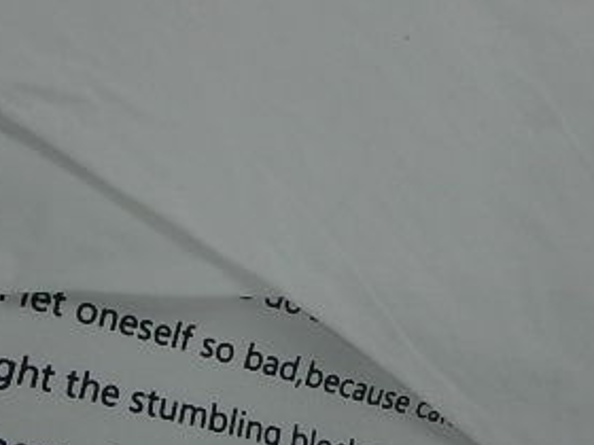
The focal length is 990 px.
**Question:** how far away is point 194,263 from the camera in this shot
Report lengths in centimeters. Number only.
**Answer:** 33.0

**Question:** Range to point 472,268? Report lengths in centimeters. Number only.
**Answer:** 39.7

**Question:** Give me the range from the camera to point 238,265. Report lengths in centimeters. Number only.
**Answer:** 33.8

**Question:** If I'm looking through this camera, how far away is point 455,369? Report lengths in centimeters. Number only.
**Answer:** 38.2

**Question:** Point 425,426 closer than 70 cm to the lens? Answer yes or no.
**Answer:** yes

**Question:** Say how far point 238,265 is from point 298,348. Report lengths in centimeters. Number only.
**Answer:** 3.8

